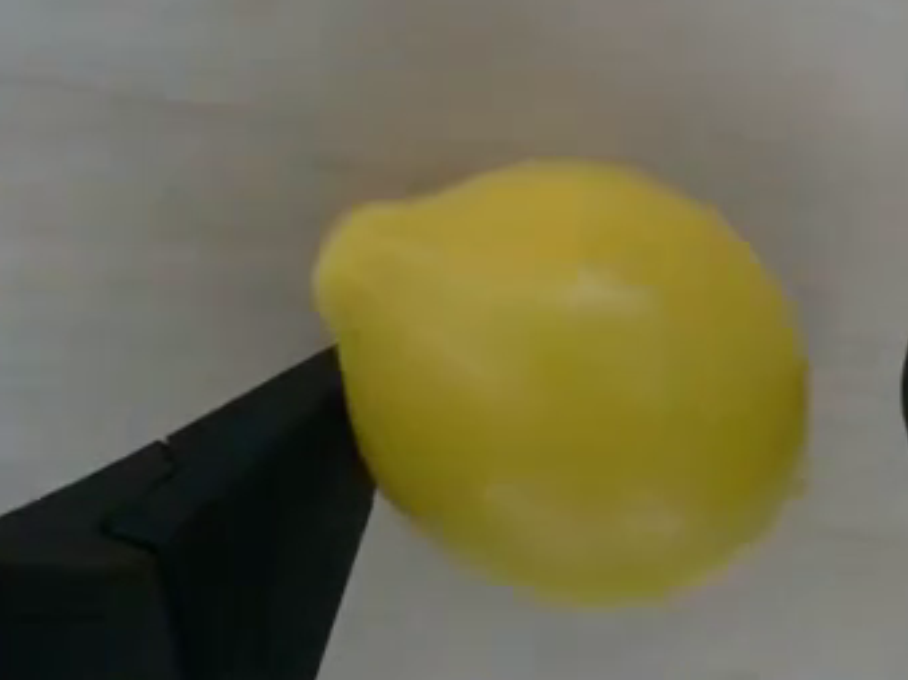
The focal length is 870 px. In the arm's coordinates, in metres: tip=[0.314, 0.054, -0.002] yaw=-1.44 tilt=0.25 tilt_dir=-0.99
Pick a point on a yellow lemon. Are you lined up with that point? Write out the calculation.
Yellow lemon: pixel (568, 380)
Spot straight below the gripper: (623, 369)
Error right in the image ≈ -0.012 m
Error up in the image ≈ 0.008 m
Image right, in the arm's axes = (cos(yaw), sin(yaw)) = (cos(-1.44), sin(-1.44)) = (0.130, -0.991)
Image up, in the arm's axes = (-sin(yaw), cos(yaw)) = (0.991, 0.130)
Move = error right × image right + error up × image up = -0.012 × (0.130, -0.991) + 0.008 × (0.991, 0.130) = (0.006, 0.013) m
Goal = tip + move = (0.314, 0.054) + (0.006, 0.013) = (0.320, 0.067) m
Length of the move = √(0.006² + 0.013²) = 0.014 m
Lined up (within 0.02 m)? 0.014 < 0.02, so yes
